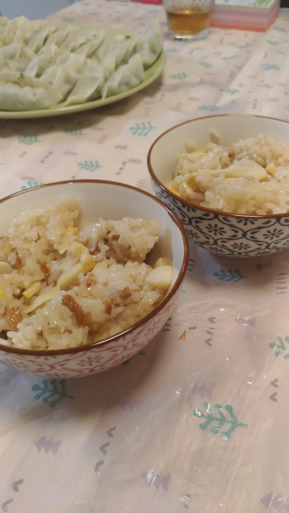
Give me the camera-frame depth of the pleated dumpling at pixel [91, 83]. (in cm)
49.1 cm.
